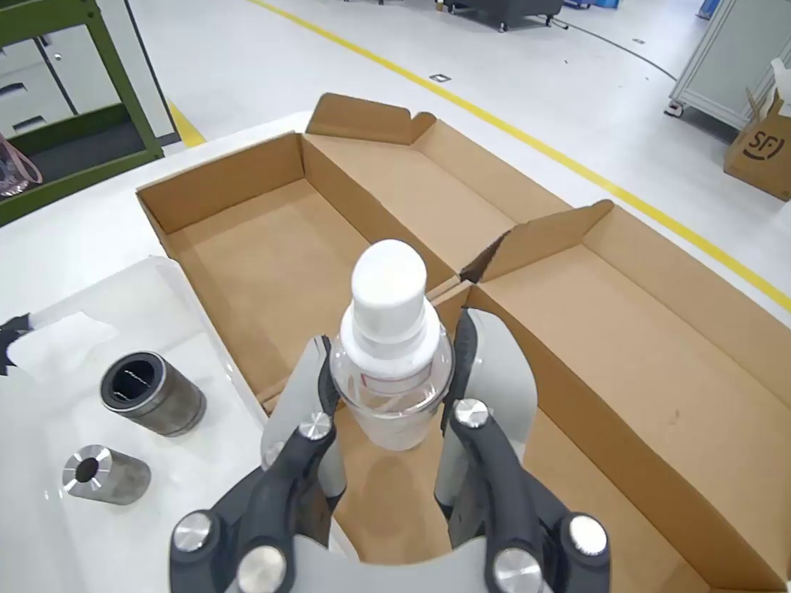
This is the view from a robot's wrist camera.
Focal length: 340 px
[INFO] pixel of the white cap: (388, 310)
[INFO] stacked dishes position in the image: No stacked dishes in this image
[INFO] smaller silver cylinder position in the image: (106, 475)
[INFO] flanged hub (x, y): Flanged hub not found
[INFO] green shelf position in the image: (111, 68)
